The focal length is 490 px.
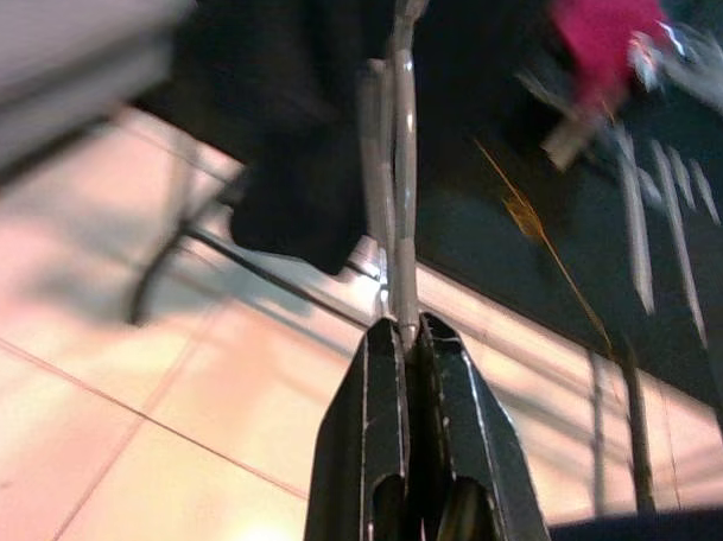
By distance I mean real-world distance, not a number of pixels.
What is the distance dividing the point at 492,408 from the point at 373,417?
1.8cm

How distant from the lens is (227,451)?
2.594 feet

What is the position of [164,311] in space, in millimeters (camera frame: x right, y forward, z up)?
(-352, 871, -73)

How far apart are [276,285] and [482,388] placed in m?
0.960

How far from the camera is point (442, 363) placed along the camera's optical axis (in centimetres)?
7.9

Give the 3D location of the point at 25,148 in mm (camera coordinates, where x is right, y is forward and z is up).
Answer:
(-616, 896, 223)

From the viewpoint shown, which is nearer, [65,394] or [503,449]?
[503,449]

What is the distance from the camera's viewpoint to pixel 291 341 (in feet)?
3.094

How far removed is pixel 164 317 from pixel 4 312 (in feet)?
0.792

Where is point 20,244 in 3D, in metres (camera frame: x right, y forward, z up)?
(-0.595, 0.852, 0.044)

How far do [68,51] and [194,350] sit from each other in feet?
1.814

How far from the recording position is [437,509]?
0.066m

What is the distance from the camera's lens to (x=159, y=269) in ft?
2.968

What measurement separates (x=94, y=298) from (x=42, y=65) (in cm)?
39.3

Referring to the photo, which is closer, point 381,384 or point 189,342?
point 381,384

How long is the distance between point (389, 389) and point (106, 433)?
0.806 meters

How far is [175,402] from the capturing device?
796 mm

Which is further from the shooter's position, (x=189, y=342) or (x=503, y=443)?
(x=189, y=342)

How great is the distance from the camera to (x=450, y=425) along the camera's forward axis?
2.69 inches

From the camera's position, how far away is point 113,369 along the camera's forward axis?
796mm

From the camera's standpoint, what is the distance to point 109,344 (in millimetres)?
814
